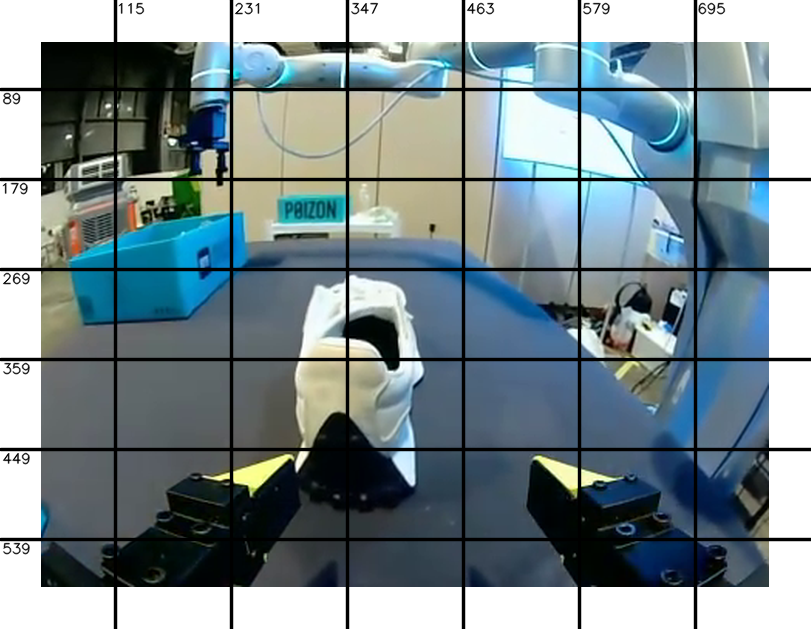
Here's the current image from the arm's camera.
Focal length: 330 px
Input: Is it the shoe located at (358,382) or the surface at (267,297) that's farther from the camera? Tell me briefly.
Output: The surface at (267,297), I'd say.
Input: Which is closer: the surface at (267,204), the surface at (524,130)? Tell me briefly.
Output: The nearer one is the surface at (524,130).
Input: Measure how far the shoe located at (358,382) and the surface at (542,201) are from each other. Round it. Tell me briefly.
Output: Straight line: 2.4 m.
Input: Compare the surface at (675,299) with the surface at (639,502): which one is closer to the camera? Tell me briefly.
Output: The surface at (639,502) is the nearer one.
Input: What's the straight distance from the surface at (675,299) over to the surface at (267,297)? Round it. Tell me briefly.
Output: Looks like 2.6 m.
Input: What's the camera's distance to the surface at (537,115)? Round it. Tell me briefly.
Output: Depth: 1.6 m.
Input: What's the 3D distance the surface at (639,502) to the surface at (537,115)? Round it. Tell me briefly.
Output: My estimate is 2.1 m.
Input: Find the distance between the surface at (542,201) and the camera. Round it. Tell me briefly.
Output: It's 2.2 m away.
